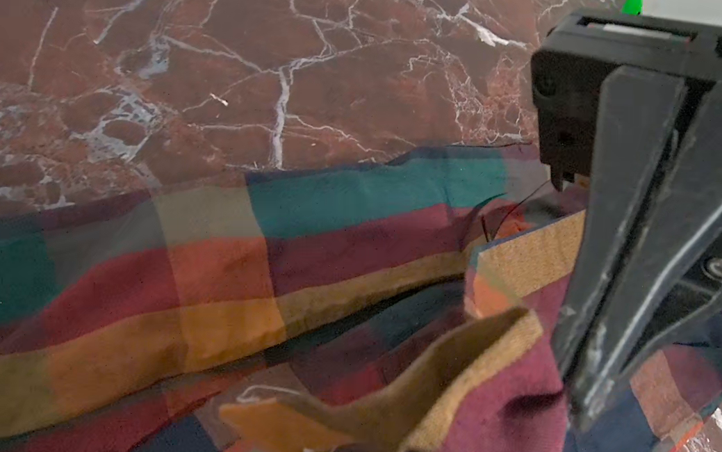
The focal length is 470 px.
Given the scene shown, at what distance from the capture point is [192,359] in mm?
256

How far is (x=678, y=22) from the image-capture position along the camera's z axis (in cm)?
11.6

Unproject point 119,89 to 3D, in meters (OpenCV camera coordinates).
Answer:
(-0.140, -0.076, 0.335)

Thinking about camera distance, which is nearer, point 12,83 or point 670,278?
point 670,278

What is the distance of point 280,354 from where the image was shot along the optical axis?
0.937 ft

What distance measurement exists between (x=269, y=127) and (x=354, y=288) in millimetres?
128

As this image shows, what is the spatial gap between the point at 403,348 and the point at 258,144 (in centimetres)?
16.4

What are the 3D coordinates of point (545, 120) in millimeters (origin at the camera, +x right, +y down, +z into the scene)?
(62, -33, 150)

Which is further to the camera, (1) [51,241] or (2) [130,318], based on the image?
(1) [51,241]

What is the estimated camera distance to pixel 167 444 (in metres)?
0.249

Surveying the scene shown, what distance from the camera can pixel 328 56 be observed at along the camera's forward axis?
1.317 ft

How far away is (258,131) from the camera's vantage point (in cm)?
35.3

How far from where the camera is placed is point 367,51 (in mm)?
418

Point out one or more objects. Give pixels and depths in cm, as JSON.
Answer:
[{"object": "buttoned cuff", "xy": [488, 416], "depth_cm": 8.4}]

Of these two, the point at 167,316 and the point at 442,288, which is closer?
the point at 167,316

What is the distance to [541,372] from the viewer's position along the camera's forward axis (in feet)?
0.283

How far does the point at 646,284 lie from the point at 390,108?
0.329 m

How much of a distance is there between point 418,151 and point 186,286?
17.6 centimetres
